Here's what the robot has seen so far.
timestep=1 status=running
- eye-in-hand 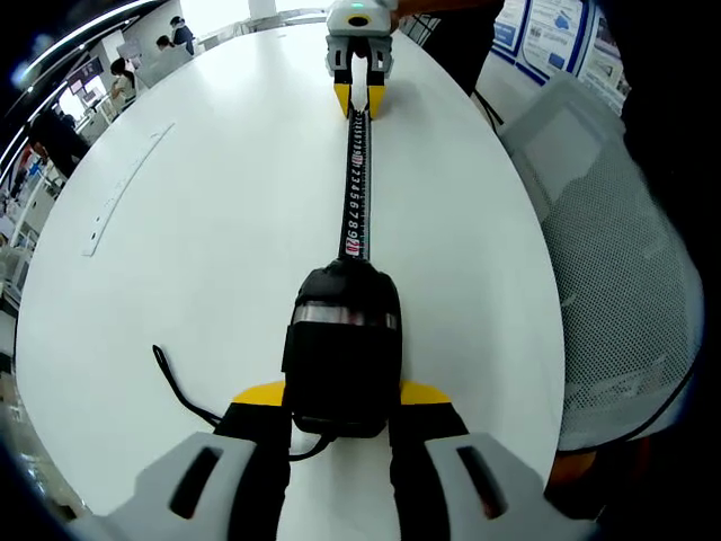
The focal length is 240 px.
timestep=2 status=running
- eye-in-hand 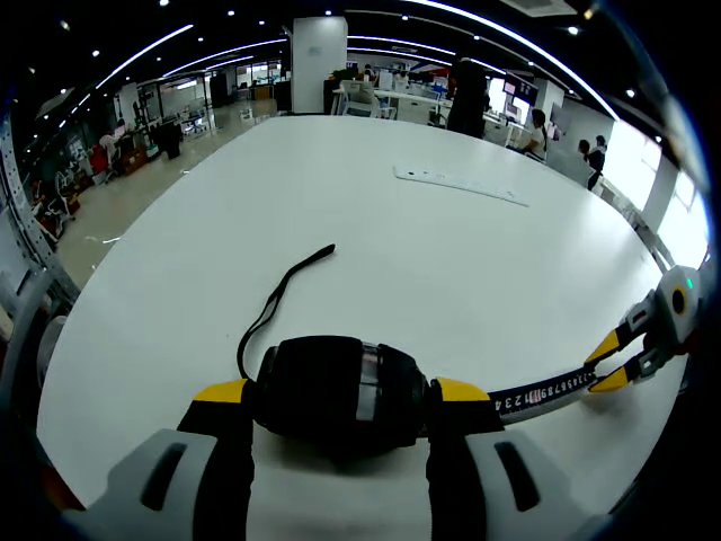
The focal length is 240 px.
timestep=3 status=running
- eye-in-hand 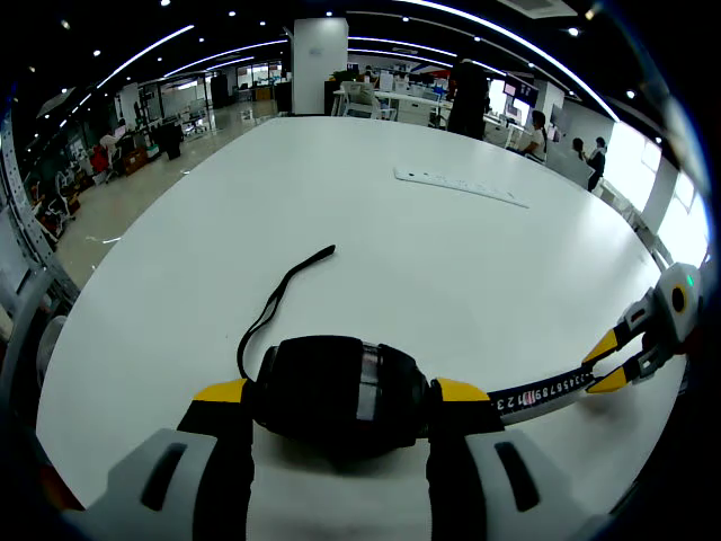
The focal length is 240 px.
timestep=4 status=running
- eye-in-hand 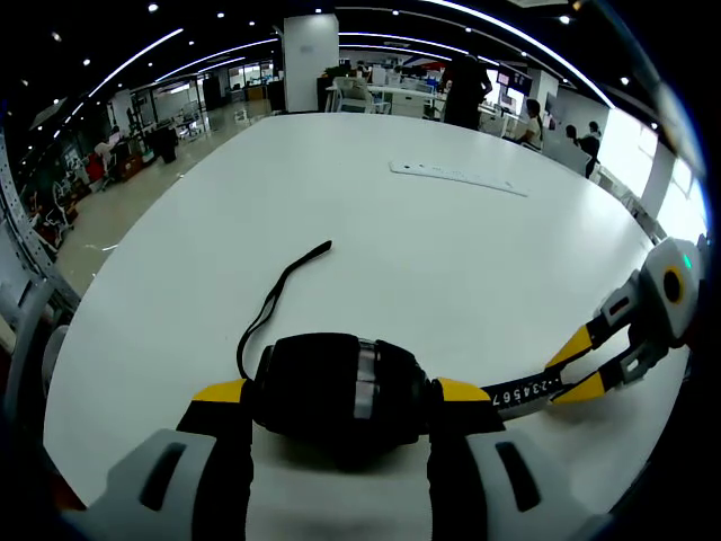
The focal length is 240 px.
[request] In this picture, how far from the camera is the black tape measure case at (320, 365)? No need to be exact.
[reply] 84 mm
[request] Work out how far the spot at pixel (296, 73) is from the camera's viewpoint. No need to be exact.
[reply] 3606 mm
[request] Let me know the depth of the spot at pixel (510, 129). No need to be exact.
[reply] 2428 mm
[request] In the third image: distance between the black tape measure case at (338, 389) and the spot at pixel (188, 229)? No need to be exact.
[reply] 303 mm
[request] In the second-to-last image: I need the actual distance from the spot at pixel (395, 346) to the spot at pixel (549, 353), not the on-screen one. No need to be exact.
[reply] 167 mm
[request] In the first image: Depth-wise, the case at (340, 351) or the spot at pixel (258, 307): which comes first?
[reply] The case at (340, 351)
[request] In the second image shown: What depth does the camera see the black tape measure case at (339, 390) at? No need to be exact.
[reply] 77 mm
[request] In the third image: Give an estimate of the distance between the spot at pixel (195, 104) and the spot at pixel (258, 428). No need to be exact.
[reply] 6118 mm
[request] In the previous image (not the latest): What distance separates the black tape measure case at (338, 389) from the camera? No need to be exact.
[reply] 76 mm
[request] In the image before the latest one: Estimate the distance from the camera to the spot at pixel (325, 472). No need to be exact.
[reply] 111 mm
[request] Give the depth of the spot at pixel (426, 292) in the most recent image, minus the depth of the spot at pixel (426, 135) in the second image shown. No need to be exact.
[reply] -447 mm
